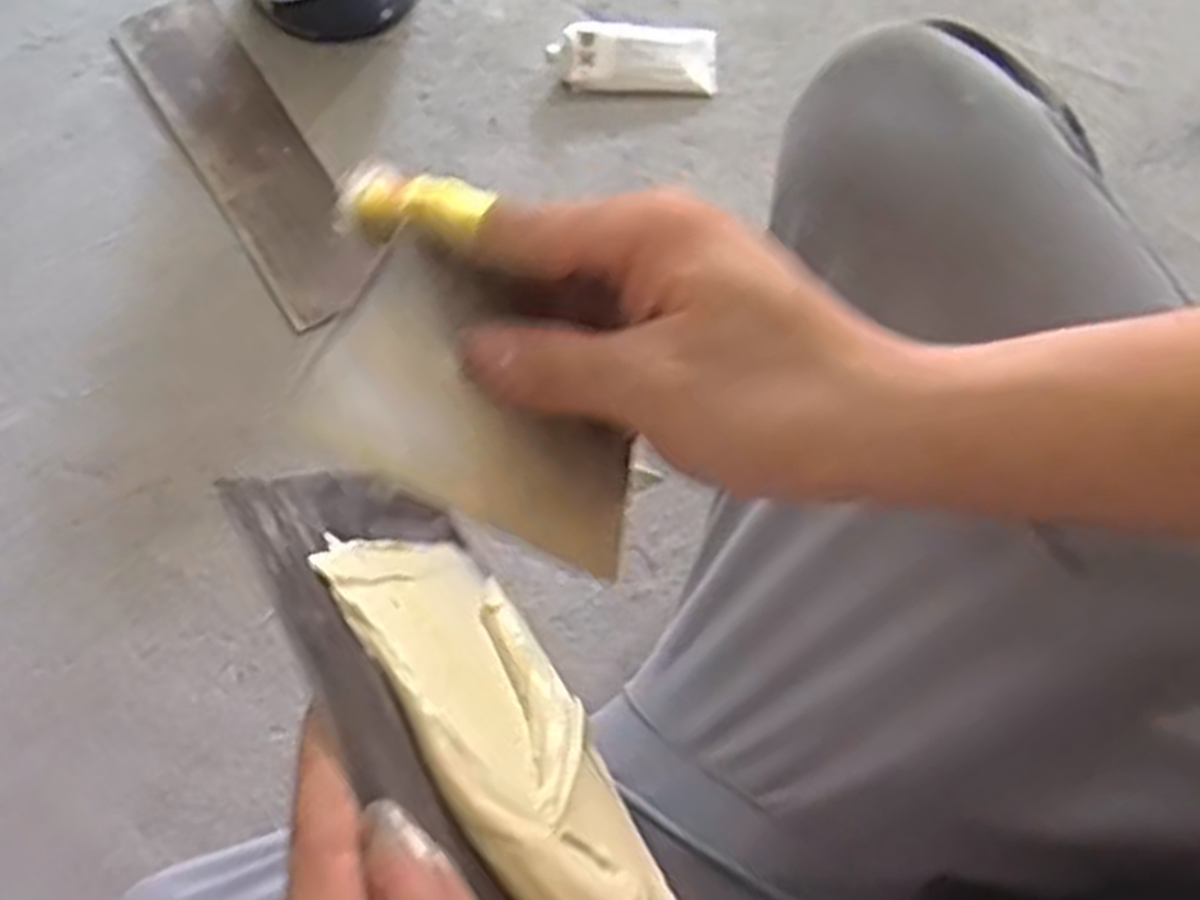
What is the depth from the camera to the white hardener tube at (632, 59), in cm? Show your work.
Opposite edges: (547, 55), (717, 63)
True size across the line of sight ≈ 14.0 cm
Size in the image = √((717 − 547)² + (63 − 55)²) = 170 px
Focal length ≈ 1200 px
Depth = focal length × true size / size in the image = 1200 × 14.0 / 170 = 98.8 cm
